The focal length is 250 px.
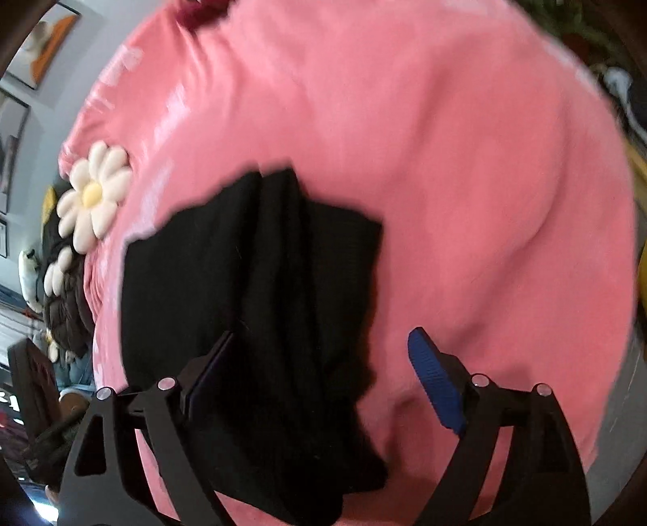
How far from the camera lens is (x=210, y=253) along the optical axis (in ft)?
0.49

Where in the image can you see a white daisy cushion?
[93, 194]

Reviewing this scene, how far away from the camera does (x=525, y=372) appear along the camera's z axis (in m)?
0.09

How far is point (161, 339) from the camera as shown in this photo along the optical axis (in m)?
0.15

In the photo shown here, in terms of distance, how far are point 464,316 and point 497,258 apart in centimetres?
3.5

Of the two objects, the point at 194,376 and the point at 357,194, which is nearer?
the point at 194,376

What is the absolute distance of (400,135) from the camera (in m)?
0.15

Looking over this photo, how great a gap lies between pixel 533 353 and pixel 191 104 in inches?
33.00

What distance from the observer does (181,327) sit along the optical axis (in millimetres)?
146

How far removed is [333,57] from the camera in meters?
0.21

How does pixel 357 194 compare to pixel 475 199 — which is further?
pixel 357 194

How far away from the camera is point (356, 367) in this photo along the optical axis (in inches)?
5.03

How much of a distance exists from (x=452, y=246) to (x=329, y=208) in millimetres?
81

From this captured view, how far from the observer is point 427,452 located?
98mm

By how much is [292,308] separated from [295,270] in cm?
2.2

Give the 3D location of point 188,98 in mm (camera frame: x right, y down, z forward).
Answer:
(-436, -529, 568)

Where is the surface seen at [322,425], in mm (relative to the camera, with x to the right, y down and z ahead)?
(-2, 85, 114)

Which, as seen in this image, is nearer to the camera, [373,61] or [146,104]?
[373,61]
